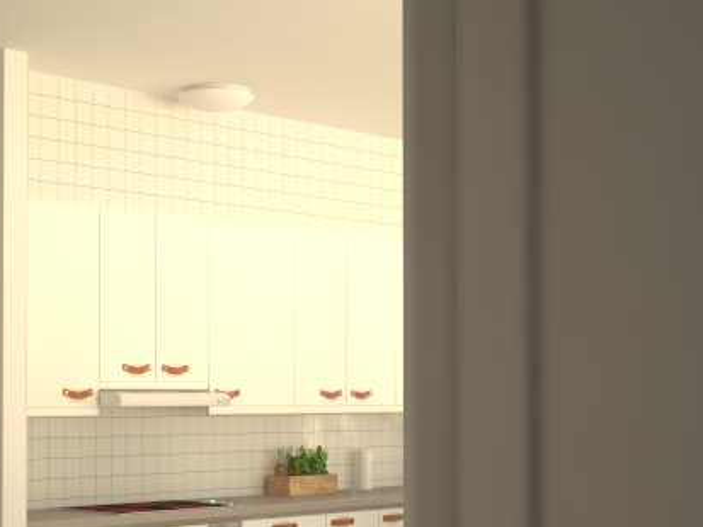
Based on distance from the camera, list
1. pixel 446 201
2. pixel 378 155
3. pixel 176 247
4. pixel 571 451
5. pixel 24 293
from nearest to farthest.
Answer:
pixel 571 451, pixel 446 201, pixel 24 293, pixel 176 247, pixel 378 155

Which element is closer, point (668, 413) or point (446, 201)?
point (668, 413)

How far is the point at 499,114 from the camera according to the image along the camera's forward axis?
1.26 m

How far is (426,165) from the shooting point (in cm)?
137

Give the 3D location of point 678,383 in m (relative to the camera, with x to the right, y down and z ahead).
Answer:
(0.22, 0.08, 1.05)

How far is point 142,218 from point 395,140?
1.94 metres

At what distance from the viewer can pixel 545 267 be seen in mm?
1201

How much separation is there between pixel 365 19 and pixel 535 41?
184 inches

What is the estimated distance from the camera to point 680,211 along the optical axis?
106 cm

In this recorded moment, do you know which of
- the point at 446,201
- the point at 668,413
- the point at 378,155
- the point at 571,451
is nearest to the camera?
the point at 668,413

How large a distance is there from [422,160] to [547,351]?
0.26 m

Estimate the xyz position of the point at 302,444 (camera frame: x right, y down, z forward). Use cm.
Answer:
(-27, 100, 829)

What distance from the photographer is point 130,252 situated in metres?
7.03

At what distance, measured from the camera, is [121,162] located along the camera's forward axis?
23.1ft

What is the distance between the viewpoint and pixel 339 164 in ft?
26.8

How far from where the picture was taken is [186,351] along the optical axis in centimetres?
725

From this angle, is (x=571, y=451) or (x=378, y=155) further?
(x=378, y=155)

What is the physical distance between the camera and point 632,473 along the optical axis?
1090 millimetres

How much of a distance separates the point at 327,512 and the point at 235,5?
299cm

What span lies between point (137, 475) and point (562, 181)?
21.1ft

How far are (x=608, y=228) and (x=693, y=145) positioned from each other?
4.2 inches

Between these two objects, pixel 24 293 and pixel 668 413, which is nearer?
pixel 668 413

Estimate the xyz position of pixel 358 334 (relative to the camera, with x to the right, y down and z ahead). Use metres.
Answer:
(0.04, 0.38, 8.19)
